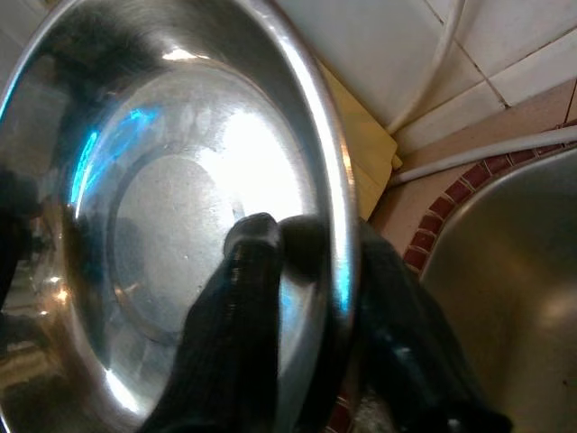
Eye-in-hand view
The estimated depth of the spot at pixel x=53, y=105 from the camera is 15cm.
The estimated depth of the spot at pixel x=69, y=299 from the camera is 17cm.
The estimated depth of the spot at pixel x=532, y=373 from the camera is 29cm.
